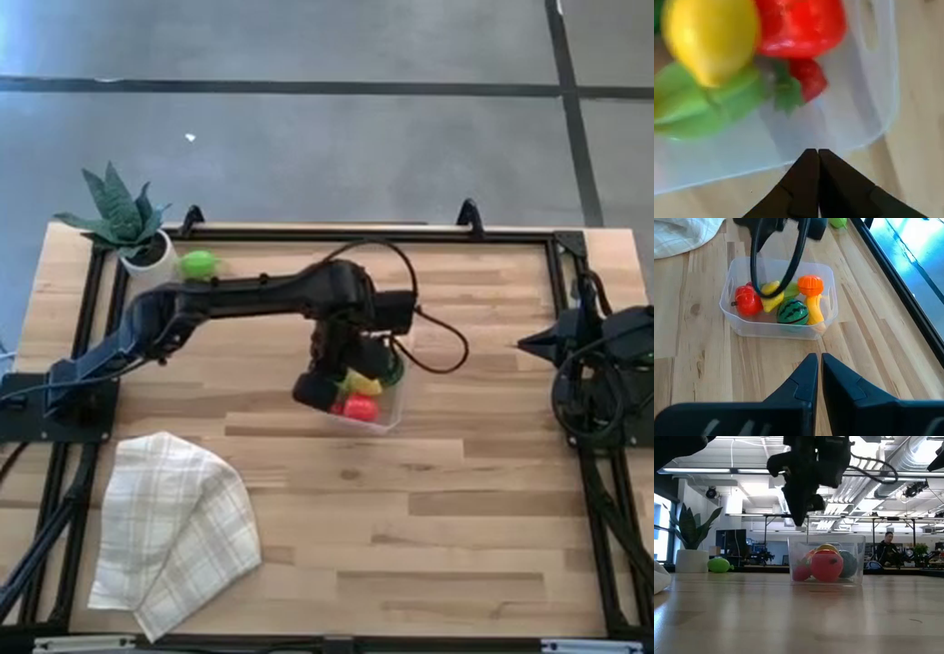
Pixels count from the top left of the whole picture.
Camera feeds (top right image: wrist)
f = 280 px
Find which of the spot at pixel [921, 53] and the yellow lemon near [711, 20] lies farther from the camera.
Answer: the spot at pixel [921, 53]
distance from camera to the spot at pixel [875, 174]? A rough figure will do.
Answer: 25 cm
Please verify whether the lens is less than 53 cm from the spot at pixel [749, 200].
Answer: yes
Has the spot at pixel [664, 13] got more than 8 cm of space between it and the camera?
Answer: yes
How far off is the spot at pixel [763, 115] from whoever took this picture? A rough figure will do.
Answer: 21 cm
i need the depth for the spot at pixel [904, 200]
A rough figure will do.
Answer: 26 cm
